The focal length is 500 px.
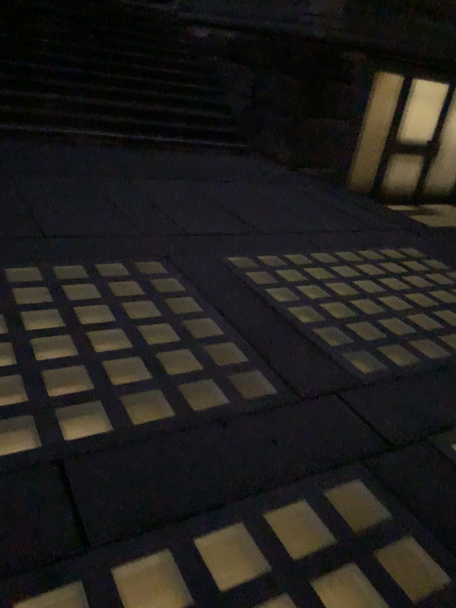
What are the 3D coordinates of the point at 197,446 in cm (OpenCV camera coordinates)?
(-12, 59, 199)

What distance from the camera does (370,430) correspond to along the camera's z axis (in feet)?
7.42

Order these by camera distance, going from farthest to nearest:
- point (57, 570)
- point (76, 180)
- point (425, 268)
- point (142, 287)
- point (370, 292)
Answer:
point (76, 180), point (425, 268), point (370, 292), point (142, 287), point (57, 570)

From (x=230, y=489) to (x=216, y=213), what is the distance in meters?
3.40

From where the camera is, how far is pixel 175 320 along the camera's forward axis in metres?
2.88

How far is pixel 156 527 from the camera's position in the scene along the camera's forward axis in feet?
5.35

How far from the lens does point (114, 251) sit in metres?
3.62

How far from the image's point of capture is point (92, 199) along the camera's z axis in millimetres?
4547

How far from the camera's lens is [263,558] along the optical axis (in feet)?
5.23

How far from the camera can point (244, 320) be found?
9.89ft

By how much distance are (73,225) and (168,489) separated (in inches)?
106

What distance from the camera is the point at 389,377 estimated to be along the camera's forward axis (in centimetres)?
271

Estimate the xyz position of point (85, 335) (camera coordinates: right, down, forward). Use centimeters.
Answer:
(-73, 19, 258)

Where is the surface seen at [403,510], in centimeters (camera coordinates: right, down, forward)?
(66, 79, 187)

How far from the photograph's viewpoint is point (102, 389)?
222 cm

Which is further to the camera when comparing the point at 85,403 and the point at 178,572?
the point at 85,403

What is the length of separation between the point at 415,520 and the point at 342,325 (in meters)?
1.48

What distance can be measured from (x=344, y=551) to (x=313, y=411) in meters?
0.73

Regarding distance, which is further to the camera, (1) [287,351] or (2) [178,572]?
(1) [287,351]

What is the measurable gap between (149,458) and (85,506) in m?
0.31

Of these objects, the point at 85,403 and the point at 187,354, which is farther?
the point at 187,354

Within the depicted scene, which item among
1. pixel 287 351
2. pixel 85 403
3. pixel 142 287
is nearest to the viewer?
pixel 85 403

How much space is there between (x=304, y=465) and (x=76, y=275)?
1917mm
